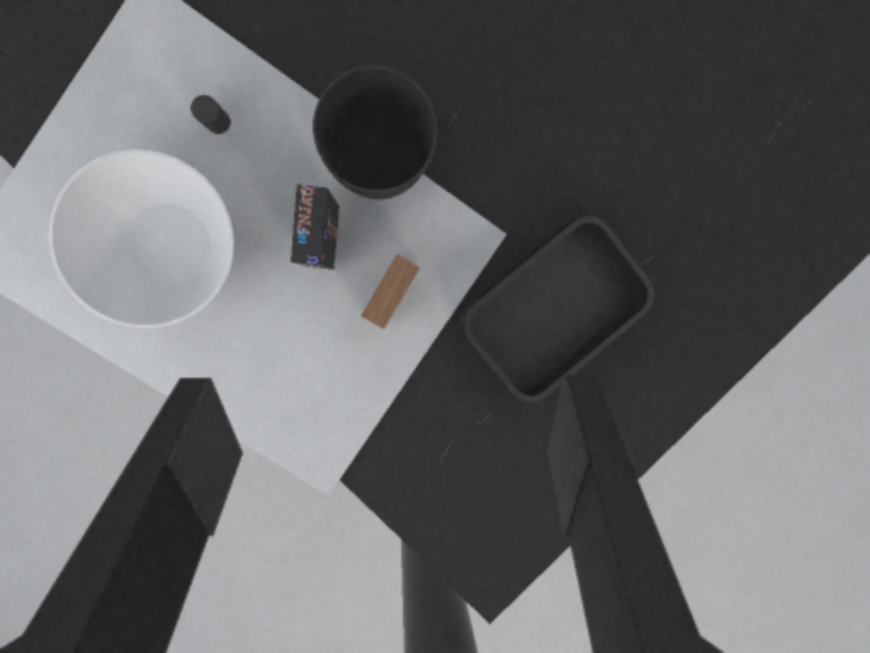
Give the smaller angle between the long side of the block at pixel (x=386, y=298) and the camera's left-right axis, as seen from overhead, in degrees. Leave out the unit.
60
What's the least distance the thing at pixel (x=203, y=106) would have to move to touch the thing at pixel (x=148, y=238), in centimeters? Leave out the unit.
3.7
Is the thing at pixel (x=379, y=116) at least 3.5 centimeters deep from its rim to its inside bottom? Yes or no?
yes
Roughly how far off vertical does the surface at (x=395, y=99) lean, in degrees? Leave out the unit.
7
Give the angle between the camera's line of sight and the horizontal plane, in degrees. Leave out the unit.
84
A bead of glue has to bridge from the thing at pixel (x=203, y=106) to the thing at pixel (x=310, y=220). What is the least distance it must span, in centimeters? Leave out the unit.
9.2
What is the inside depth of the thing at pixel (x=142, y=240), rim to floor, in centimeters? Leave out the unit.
4.5
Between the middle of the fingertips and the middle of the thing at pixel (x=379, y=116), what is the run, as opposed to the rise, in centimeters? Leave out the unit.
13.9
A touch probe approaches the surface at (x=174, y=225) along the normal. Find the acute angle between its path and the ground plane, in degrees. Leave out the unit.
90
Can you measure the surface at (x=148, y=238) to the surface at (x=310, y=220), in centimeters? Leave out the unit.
16.5
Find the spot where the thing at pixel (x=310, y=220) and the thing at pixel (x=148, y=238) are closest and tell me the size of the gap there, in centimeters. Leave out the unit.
5.0
